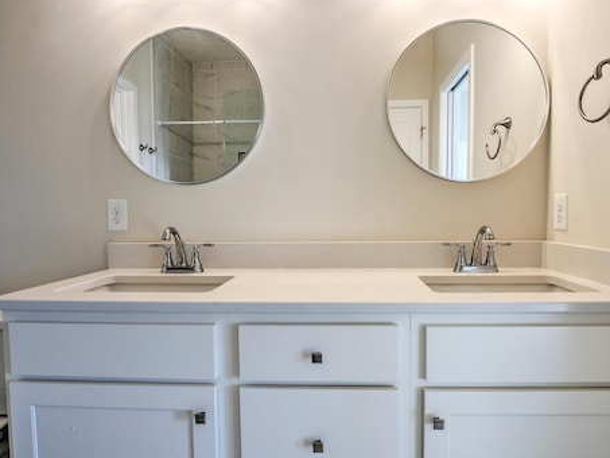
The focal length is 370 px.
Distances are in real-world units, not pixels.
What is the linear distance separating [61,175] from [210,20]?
2.71 ft

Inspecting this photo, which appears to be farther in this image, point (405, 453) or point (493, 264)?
point (493, 264)

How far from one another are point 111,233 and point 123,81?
0.58m

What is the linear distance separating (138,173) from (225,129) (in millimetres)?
378

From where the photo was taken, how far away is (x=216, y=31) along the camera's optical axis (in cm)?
142

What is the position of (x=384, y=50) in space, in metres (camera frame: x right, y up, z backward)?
(0.30, 0.66, -1.35)

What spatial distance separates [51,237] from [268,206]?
0.86 m

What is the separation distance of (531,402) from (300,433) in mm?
550

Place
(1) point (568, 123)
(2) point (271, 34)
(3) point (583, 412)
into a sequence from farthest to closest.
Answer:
(2) point (271, 34) → (1) point (568, 123) → (3) point (583, 412)

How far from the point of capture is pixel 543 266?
4.27 feet

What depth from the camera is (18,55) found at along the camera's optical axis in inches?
59.5

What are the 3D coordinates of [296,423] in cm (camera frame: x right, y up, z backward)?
(-2, -47, -91)

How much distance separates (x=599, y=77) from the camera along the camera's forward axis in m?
0.95

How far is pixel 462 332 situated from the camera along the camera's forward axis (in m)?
0.86

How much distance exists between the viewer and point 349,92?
1.37 meters

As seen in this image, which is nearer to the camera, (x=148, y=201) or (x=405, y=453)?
(x=405, y=453)

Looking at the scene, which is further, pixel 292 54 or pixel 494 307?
pixel 292 54

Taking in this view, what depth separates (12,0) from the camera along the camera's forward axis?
150cm

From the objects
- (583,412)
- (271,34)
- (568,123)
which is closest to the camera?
(583,412)

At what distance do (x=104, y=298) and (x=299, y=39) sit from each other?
1.08m

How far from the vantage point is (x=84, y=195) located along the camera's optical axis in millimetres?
1510

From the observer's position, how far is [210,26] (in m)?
1.42

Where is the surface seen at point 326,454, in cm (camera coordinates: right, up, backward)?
(6, -54, -90)
